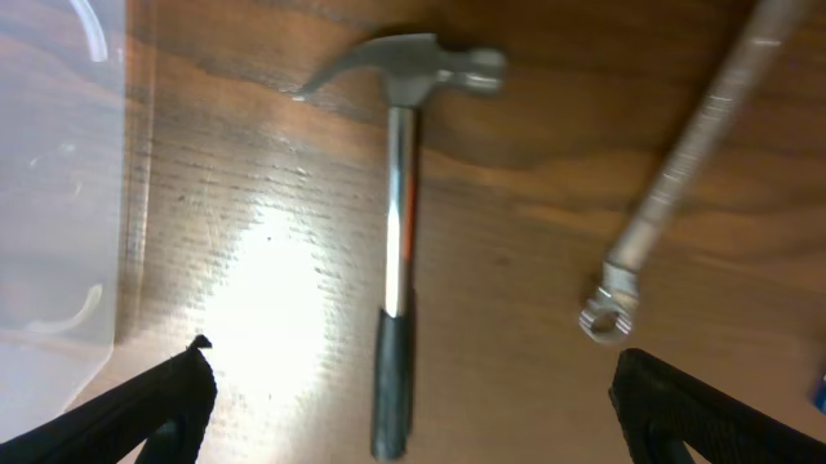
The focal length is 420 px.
Q: Please estimate how far the hammer at (417, 65) lies ahead of the gripper tips along its pointing axis. (Unit: cm) Roughly is fine.
A: 8
Q: For the fingers to point straight at the hammer at (417, 65), how much horizontal and vertical travel is needed? (Unit: cm) Roughly is fine. Count right and down as positive.
A: 0, -6
